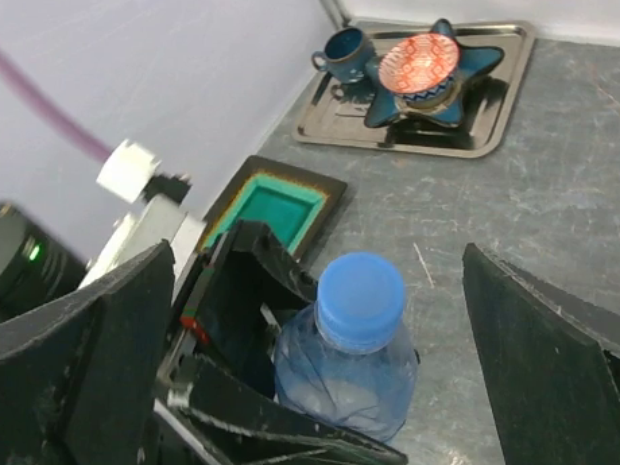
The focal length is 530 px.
Query: If each had a box made to fit it snugly and you swapped their boxes, which would not fit in its new box, the blue cap at pixel x=361, y=289 or the bottle at pixel x=325, y=363?
Result: The bottle
Query: Which would be less likely to stick out past the edges of a small coaster if placed on it, the bottle at pixel x=325, y=363 or the blue cap at pixel x=361, y=289?
Result: The blue cap
